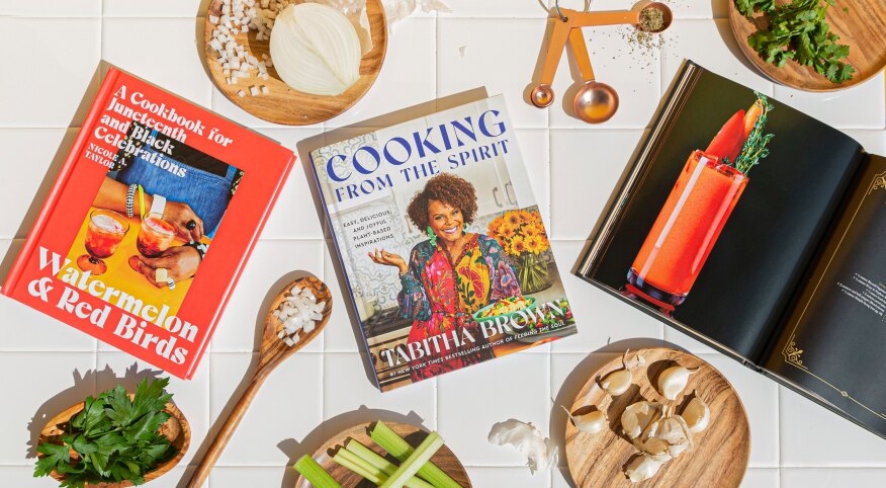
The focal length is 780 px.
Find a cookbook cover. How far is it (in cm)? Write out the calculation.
Location: (442, 242)
Opposite edges: (402, 125), (482, 361)
Size in the image = √((482 - 402)² + (361 - 125)²) = 249 px
Physical size ≈ 25.2 cm
Distance = focal length · physical size / size in the image = 780 · 25.2 / 249 = 78.9 cm
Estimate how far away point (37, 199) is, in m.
0.794
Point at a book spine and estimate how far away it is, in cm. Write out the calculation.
Location: (342, 264)
Opposite edges: (309, 153), (380, 388)
Size in the image = √((380 - 309)² + (388 - 153)²) = 245 px
Physical size ≈ 24.8 cm
Distance = focal length · physical size / size in the image = 780 · 24.8 / 245 = 79.0 cm
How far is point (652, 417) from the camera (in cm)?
78.6
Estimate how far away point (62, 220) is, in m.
0.779
